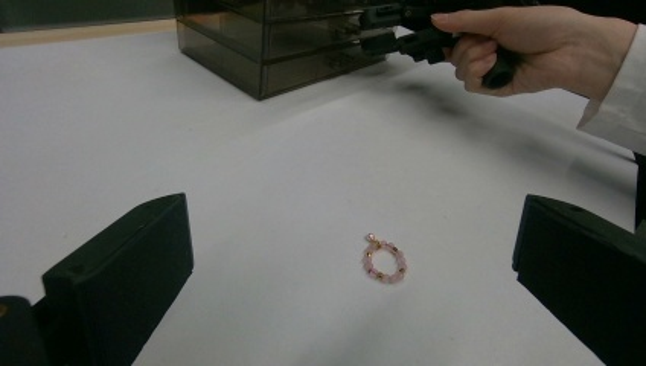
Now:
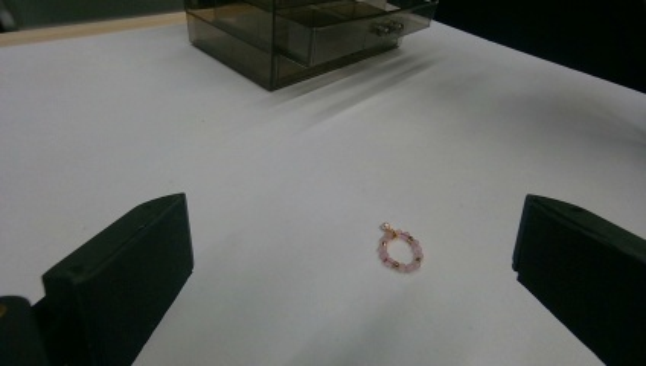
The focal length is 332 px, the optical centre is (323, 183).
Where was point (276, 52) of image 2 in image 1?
[265, 62]
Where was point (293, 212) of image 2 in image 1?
[279, 222]
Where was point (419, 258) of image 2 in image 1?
[403, 269]
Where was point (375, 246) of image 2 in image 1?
[360, 256]
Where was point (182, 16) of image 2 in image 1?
[172, 23]
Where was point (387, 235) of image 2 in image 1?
[372, 246]
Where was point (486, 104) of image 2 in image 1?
[471, 117]
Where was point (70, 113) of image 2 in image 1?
[55, 119]
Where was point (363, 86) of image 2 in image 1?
[351, 97]
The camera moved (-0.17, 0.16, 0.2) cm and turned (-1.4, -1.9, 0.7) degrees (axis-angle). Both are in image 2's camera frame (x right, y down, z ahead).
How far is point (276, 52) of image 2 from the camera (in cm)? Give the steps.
Match in image 1: (265, 62)
Lens distortion: small
Without the rotation = (265, 62) rotated by (1.4, 1.9, -0.7) degrees = (274, 54)
Shift in x = 274 - 276 = -2 px, too small to triangulate
Depth ≈ 28.7 cm
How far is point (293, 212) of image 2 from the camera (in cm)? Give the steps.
Match in image 1: (279, 222)
Lens distortion: small
Without the rotation = (279, 222) rotated by (1.4, 1.9, -0.7) degrees = (291, 214)
Shift in x = 291 - 293 = -2 px, too small to triangulate
Depth ≈ 20.6 cm
